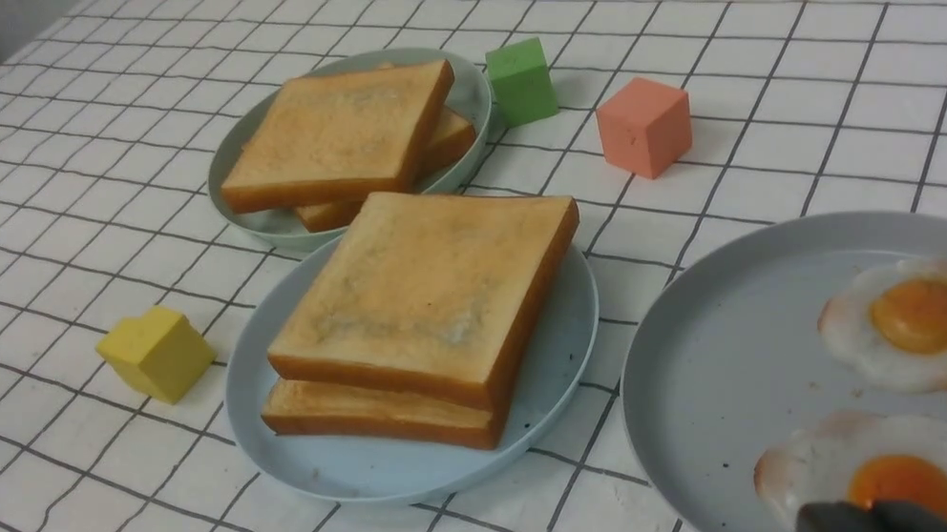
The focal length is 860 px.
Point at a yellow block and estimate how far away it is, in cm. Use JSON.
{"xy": [154, 349], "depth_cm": 43.7}
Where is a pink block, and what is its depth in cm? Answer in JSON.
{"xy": [645, 112], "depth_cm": 45.6}
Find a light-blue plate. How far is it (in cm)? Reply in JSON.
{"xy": [340, 468], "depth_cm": 39.9}
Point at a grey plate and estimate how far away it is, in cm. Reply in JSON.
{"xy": [735, 379], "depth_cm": 37.2}
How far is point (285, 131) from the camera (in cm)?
53.7
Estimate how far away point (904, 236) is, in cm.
38.6
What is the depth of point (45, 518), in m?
0.43
